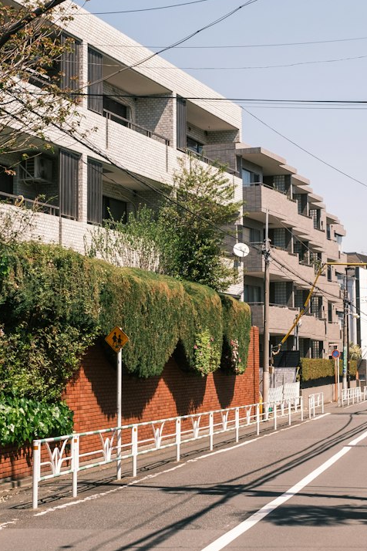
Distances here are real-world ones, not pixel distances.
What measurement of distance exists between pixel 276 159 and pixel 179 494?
39.2 meters

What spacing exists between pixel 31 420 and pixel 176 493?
13.1 ft

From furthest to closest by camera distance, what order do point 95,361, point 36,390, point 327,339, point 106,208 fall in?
point 327,339 → point 106,208 → point 95,361 → point 36,390

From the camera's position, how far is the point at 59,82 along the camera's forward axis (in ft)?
85.9

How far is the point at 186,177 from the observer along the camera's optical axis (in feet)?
118

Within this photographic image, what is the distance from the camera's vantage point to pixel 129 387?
1050 inches

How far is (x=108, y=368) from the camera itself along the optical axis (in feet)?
80.5

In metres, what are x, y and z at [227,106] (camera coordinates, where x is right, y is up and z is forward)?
(2.05, 7.93, 45.75)

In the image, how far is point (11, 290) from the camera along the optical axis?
60.2 feet

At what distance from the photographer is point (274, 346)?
54.7 m

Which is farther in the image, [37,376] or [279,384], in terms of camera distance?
[279,384]

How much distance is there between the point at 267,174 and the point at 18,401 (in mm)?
41075

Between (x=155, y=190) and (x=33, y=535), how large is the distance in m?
21.1

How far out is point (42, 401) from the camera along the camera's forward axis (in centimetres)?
1965

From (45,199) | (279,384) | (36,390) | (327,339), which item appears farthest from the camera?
(327,339)

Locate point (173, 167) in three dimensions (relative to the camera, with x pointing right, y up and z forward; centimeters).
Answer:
(-38, 405, 3649)

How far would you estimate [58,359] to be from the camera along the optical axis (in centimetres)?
2021

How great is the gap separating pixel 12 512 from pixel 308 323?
4771 cm

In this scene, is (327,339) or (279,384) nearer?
(279,384)

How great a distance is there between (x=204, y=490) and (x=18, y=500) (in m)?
2.95

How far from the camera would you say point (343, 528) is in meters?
12.0

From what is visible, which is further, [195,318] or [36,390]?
[195,318]

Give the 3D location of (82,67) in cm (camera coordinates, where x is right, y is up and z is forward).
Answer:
(-311, 643, 3026)
